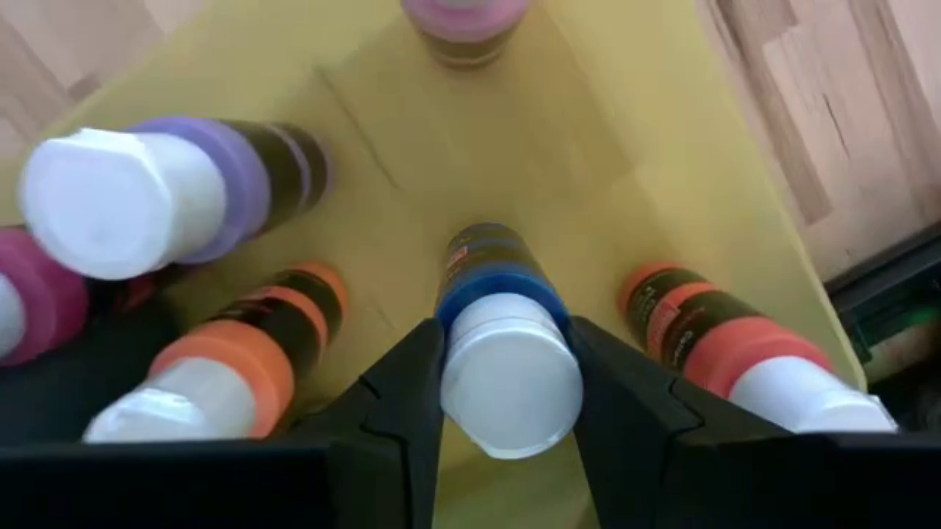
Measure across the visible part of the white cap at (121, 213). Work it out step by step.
Actual span: about 2.6 cm
Opposite edges: (117, 278), (126, 134)
Apparent span = sqrt((126 - 117)^2 + (278 - 134)^2) = 144 px
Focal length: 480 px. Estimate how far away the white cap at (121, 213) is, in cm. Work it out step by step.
Depth = focal length * actual span / apparent span = 480 * 2.6 / 144 = 8.7 cm
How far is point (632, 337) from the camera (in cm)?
19.2
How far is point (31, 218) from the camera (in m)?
0.084
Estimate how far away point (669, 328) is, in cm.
14.8
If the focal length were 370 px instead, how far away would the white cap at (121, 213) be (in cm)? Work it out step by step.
Depth = focal length * actual span / apparent span = 370 * 2.6 / 144 = 6.7 cm
